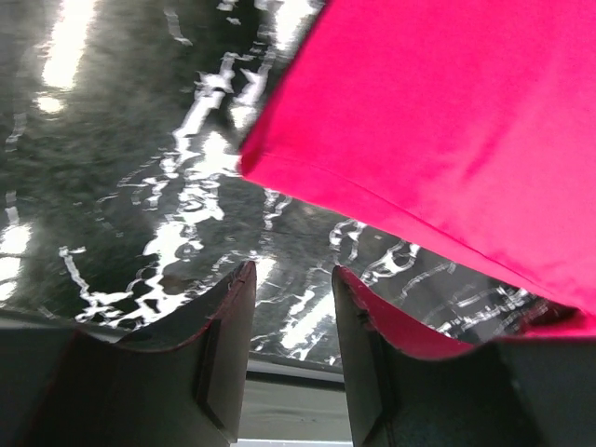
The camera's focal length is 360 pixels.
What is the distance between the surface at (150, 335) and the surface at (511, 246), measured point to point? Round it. About 28 centimetres.
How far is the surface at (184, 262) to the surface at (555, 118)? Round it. My estimate is 23 centimetres.
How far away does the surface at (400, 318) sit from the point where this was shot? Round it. 9 centimetres.
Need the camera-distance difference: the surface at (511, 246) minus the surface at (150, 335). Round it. 20 centimetres, approximately.
